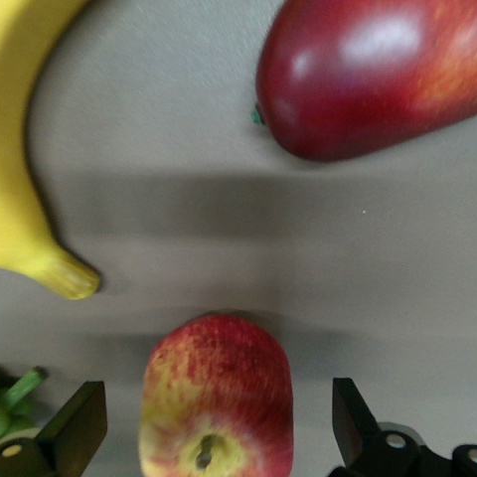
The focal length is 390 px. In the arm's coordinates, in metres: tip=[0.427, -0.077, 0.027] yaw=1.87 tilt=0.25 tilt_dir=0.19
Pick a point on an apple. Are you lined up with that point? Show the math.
Apple: at (216, 407)
Where the gripper would land: (221, 388)
Offset right in the picture ~ 0.000 m
Offset up in the picture ~ 0.009 m (measured in the arm's xy plane; from this camera angle, the point appears below the landing spot)
Picture right, in the arm's axes = (cos(yaw), sin(yaw)) = (cos(1.87), sin(1.87)) = (-0.295, 0.956)
Picture up, in the arm's axes = (-sin(yaw), cos(yaw)) = (-0.956, -0.295)
Move = offset right * picture right + offset up * picture up = 0.000 * (-0.295, 0.956) + 0.009 * (-0.956, -0.295) = (-0.009, -0.003) m
Target = tip + move = (0.427, -0.077) + (-0.009, -0.003) = (0.418, -0.080) m
Length of the move = sqrt((-0.009)**2 + (-0.003)**2) = 0.009 m
Lined up (within 0.02 m)? 0.009 < 0.02, so yes
